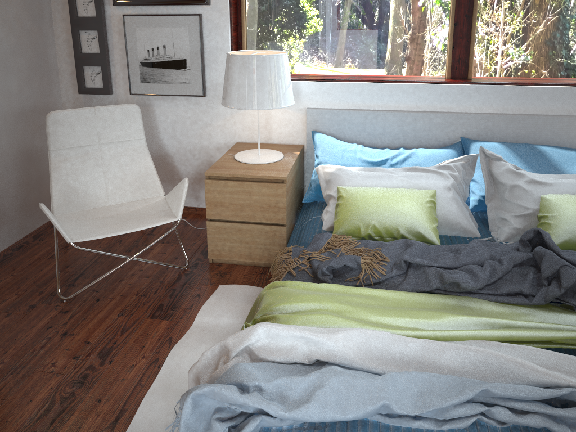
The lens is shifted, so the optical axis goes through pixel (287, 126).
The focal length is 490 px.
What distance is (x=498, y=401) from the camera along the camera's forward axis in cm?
124

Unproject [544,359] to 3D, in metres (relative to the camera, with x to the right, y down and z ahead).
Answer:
(0.73, 0.66, 1.39)

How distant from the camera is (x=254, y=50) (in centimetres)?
280

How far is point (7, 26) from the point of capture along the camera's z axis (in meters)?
2.76

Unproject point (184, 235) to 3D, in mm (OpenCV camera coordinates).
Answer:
(-628, 656, 2968)

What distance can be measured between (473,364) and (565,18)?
2.16m

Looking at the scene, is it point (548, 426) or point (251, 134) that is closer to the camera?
point (548, 426)

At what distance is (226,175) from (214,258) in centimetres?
48

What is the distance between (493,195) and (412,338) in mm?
1173

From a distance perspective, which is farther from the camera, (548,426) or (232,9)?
(232,9)

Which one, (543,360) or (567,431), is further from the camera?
(543,360)

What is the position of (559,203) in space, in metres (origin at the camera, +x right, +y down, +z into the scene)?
(1.19, 0.33, 2.15)

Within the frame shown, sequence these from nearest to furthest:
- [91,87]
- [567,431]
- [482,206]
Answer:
[567,431] < [482,206] < [91,87]

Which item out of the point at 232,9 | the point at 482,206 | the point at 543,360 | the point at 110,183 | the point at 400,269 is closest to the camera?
the point at 543,360

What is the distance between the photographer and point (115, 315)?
2185 mm

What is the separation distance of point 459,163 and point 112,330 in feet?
5.88

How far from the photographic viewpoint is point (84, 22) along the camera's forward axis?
307 cm

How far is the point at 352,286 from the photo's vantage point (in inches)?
67.6

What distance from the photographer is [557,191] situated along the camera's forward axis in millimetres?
2227

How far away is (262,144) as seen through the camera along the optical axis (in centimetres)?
303

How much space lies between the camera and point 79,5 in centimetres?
306

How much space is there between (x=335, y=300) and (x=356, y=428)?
0.42m

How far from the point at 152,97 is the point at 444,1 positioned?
1.88 m
